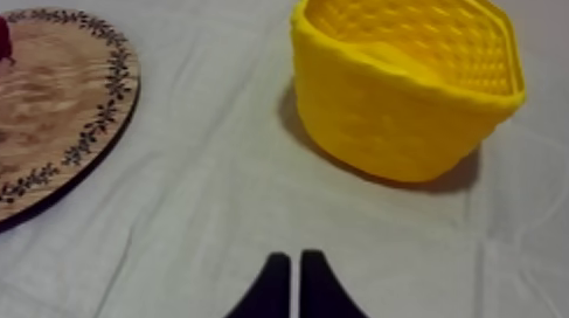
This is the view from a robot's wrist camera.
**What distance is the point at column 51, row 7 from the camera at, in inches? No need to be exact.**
18 inches.

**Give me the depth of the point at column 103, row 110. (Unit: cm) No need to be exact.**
35 centimetres.

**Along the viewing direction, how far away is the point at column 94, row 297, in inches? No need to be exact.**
10 inches.

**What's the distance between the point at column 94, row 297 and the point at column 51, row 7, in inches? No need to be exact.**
14 inches.

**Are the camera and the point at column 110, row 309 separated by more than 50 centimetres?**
No.

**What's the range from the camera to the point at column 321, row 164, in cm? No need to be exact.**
36 centimetres.

